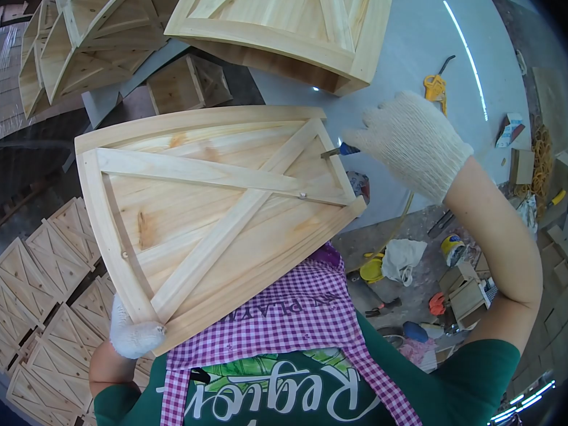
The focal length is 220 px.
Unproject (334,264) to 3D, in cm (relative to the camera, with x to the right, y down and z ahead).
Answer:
(10.9, 10.9, 45.8)

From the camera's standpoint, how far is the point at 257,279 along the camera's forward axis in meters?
0.236

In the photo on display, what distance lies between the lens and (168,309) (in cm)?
17.3

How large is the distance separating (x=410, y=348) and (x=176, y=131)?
1.040 meters

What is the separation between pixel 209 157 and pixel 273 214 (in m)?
0.105

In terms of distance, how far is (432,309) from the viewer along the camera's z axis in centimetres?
62.7

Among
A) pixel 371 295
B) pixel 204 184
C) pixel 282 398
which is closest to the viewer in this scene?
pixel 282 398

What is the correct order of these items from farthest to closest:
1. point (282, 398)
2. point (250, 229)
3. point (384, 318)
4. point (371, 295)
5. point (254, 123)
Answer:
point (384, 318)
point (371, 295)
point (254, 123)
point (250, 229)
point (282, 398)

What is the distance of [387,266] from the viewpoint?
0.580 metres

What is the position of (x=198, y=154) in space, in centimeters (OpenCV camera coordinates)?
(-9.6, -6.7, 23.2)

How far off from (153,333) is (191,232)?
0.107m

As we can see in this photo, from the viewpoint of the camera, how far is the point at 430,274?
23.40 inches

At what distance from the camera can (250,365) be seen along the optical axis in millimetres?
175

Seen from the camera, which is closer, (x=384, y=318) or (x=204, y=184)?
(x=204, y=184)

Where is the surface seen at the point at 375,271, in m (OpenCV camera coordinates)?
(0.278, 0.171, 0.612)

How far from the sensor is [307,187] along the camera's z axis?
304mm

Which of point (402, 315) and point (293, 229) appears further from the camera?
point (402, 315)

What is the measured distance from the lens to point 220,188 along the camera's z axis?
24.2 centimetres

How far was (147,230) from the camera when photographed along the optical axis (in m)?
0.187

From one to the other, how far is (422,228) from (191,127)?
58.6cm

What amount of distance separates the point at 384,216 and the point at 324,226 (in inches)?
11.05

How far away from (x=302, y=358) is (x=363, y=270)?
19.15 inches
